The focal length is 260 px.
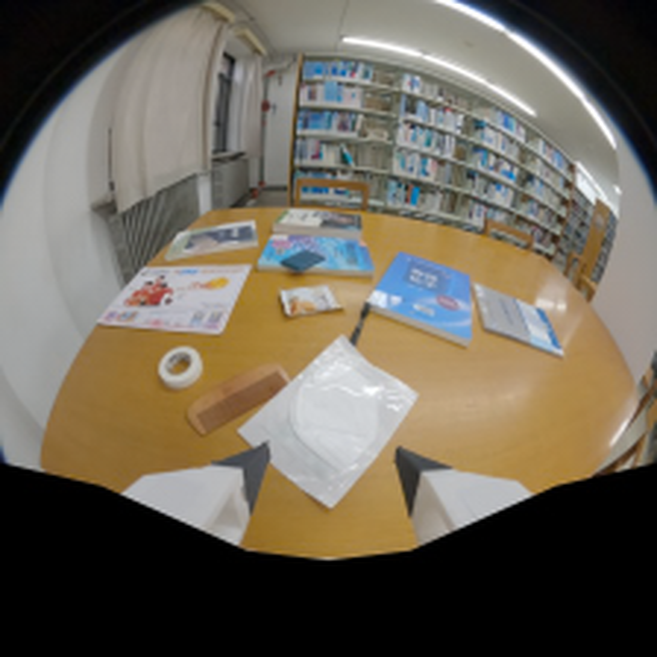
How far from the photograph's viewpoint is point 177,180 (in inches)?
58.95

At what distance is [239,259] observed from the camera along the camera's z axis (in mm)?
572

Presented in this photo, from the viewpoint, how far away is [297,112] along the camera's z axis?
167.4 cm

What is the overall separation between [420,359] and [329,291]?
0.206 m

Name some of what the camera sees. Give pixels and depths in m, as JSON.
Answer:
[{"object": "round wooden table", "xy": [514, 426], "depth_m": 0.285}]

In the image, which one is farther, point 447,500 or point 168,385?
point 168,385

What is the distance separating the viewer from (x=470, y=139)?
163.4 centimetres

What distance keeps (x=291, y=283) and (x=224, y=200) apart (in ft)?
10.190

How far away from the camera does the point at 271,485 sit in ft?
0.741

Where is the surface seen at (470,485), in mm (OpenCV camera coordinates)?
(52, 57, 70)

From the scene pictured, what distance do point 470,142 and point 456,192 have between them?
0.633m

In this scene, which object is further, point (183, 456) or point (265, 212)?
point (265, 212)

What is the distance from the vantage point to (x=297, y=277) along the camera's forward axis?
20.73 inches

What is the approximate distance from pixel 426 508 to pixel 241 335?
1.185 ft

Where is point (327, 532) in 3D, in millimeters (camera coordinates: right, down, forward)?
(-2, 198, 192)

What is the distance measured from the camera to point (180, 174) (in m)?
1.506

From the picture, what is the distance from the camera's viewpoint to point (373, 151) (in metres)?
2.016
